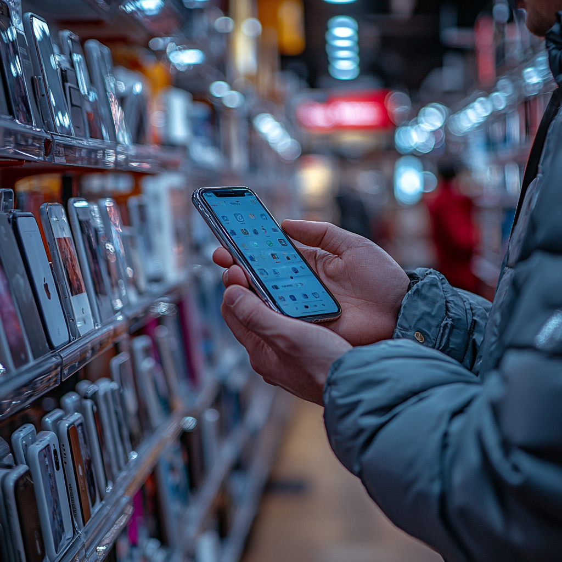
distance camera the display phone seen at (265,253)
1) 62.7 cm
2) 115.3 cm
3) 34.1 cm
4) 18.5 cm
1) 62.7 cm
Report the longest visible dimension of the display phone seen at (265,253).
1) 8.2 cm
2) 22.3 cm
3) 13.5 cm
3) 13.5 cm
